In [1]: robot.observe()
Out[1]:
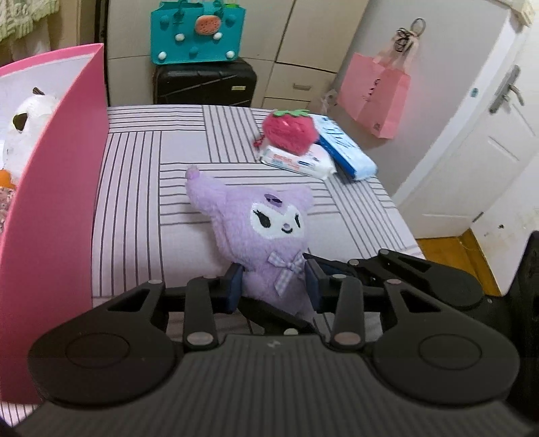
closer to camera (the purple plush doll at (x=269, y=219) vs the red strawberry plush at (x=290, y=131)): purple plush doll
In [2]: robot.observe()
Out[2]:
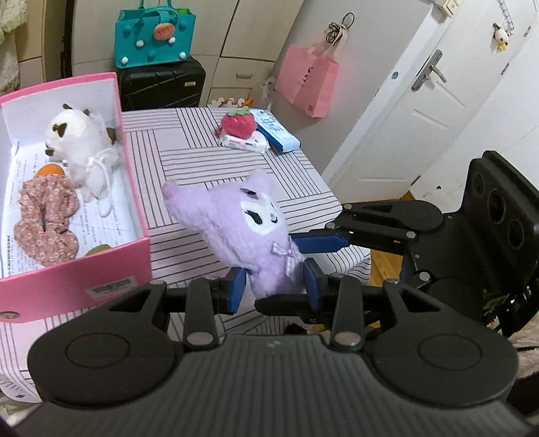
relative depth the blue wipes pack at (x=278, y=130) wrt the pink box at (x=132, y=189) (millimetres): 273
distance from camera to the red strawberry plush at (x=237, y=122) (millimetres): 386
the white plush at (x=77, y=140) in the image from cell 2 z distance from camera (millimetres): 224
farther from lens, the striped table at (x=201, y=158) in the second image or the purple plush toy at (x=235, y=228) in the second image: striped table
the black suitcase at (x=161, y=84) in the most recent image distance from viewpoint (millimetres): 764
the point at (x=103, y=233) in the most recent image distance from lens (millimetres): 240
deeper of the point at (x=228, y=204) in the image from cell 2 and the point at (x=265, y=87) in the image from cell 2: point at (x=265, y=87) in the image from cell 2
